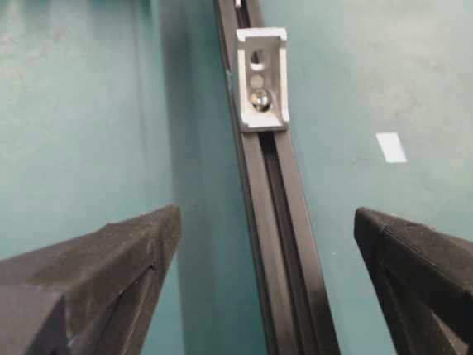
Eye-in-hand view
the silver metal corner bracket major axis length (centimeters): 4
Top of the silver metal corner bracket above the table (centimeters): 6
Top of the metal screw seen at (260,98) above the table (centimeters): 4
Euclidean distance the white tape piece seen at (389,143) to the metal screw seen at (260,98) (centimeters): 8
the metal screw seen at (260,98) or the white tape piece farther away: white tape piece
